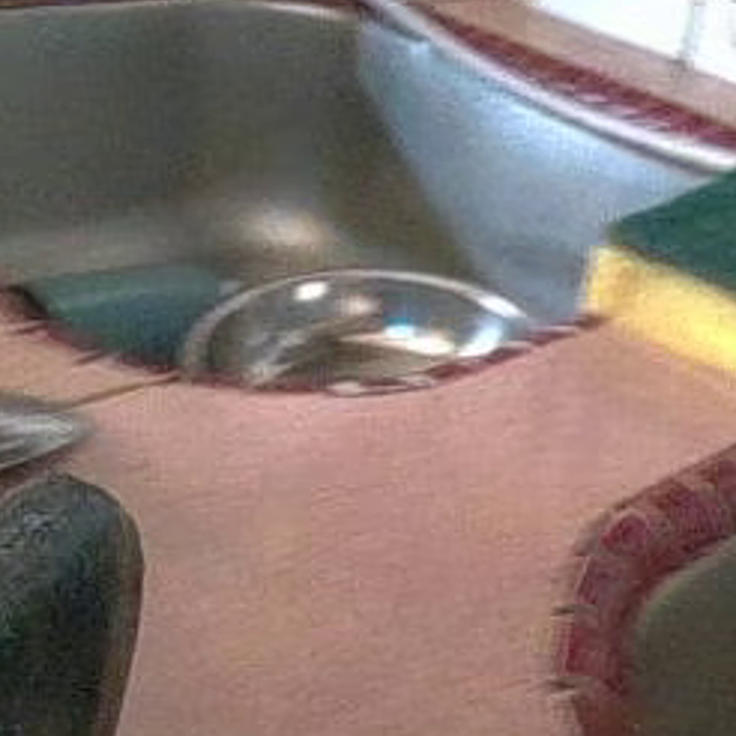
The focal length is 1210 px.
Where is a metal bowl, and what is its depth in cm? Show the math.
Pixel: (339, 327)
Edge pixels: (188, 334), (529, 320)
Size in pixels = sqrt((529 - 188)^2 + (334 - 320)^2) = 341 px
Actual size ≈ 13.5 cm
Depth = focal length * actual size / size in pixels = 1210 * 13.5 / 341 = 47.9 cm
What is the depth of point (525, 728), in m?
0.208
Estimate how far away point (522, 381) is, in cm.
31.5
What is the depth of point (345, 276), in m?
0.514
